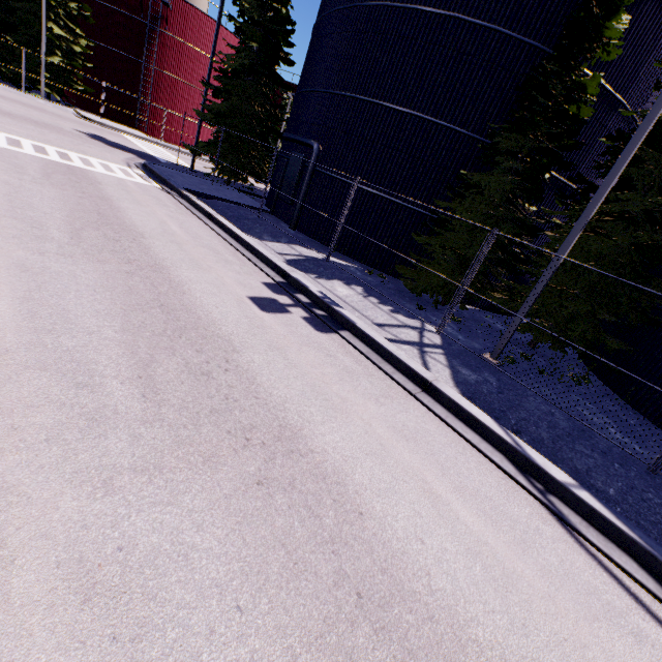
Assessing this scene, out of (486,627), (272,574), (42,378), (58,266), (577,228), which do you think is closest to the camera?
(272,574)

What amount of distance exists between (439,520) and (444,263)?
9.63 meters

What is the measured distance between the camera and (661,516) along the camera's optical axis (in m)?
5.42

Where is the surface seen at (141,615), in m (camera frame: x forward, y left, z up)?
(2.13, 1.22, -1.83)

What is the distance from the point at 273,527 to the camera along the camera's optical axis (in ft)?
9.71

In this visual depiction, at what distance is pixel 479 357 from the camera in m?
9.13

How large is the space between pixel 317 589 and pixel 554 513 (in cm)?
371

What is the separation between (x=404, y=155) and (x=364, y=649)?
47.9 feet

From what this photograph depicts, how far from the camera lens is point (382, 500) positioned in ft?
12.1

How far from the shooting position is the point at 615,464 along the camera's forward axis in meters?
6.39

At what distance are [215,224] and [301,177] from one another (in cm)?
639

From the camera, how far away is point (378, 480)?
154 inches

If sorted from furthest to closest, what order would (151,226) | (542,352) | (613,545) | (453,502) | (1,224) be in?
1. (542,352)
2. (151,226)
3. (1,224)
4. (613,545)
5. (453,502)

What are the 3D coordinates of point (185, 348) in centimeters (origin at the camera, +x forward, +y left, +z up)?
(482, 212, -25)

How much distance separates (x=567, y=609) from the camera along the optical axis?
3307 mm

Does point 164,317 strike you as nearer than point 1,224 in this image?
Yes

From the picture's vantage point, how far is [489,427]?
215 inches

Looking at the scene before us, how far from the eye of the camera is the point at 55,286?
16.4 feet

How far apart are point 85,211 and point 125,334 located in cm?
582

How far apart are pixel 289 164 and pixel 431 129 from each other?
277 inches

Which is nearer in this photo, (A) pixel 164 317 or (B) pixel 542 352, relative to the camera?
(A) pixel 164 317

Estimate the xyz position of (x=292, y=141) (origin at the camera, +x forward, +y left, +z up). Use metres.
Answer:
(16.14, 1.89, 9.26)

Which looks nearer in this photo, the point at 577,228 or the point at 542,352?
the point at 577,228
